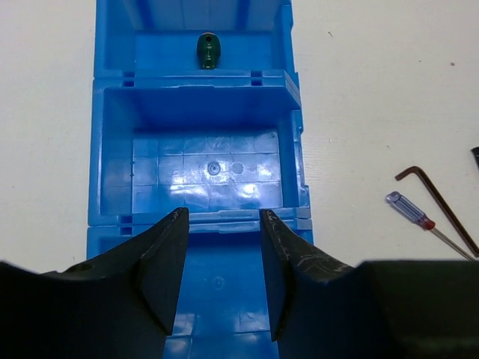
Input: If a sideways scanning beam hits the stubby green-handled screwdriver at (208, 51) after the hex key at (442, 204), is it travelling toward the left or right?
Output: left
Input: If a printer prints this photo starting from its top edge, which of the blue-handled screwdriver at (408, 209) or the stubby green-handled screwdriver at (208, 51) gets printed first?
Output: the stubby green-handled screwdriver
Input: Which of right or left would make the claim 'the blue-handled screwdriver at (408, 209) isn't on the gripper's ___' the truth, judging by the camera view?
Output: left
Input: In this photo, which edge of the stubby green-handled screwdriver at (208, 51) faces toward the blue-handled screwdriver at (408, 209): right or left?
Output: right
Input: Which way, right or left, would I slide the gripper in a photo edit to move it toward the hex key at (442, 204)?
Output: right
